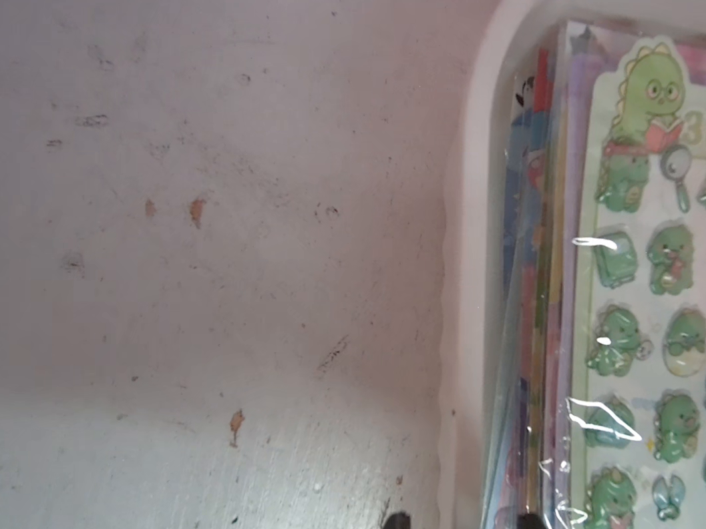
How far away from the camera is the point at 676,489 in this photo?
0.106 metres

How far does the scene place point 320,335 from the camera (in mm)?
153

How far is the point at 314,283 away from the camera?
0.153m

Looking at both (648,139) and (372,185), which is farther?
(372,185)

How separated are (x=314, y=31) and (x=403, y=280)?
0.081 m

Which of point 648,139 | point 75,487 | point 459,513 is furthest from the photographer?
point 75,487

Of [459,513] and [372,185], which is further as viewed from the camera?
[372,185]

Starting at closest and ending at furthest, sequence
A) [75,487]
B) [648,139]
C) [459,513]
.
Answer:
[459,513] → [648,139] → [75,487]

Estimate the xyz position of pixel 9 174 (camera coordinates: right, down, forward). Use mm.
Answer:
(-91, -23, 152)

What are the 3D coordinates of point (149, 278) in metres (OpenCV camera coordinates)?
(-0.058, 0.004, 0.152)

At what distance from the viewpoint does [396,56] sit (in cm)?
15.6

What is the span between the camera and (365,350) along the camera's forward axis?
0.503 ft

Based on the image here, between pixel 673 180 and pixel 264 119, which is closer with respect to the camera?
pixel 673 180

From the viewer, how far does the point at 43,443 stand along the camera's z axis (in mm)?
150

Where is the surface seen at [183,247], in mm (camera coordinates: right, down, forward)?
(-49, -4, 152)

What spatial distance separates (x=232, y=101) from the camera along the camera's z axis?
154mm

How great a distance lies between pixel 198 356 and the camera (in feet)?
0.497

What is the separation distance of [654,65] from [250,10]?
0.121m

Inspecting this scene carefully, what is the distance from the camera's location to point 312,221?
0.154m

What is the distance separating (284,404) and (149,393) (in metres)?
0.039

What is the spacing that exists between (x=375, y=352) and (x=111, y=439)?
0.080m

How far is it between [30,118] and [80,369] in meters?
0.068
